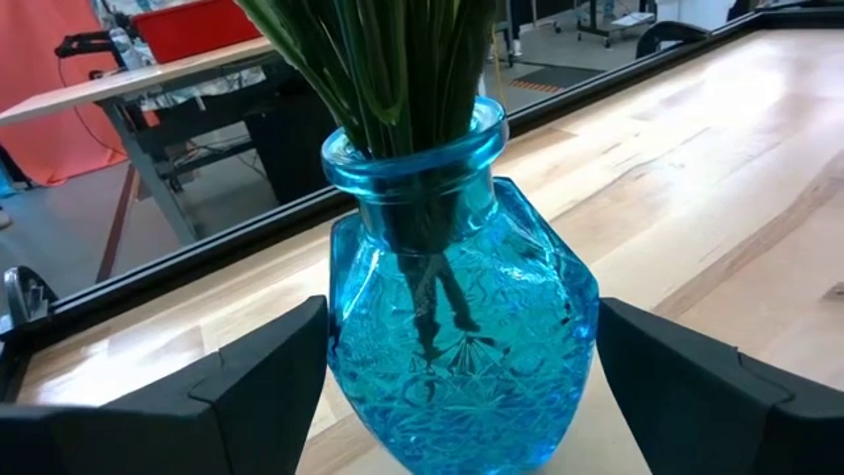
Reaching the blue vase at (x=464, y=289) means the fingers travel 0.1 inches left, 0.5 inches up and 0.5 inches back.
